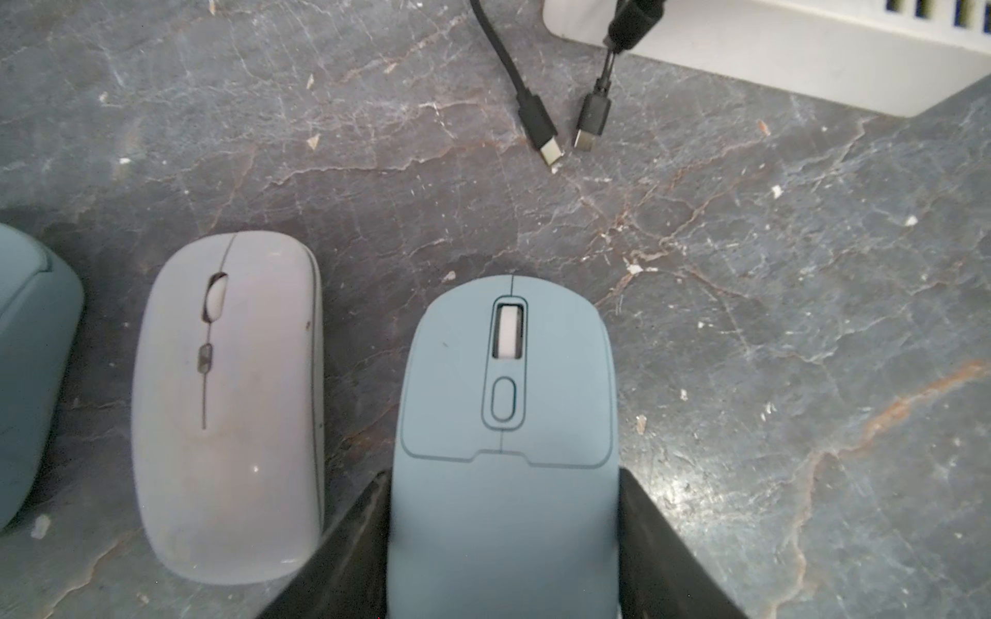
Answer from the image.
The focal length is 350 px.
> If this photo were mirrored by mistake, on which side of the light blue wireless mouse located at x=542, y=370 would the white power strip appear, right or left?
left
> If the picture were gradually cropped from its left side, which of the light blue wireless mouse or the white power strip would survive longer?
the white power strip
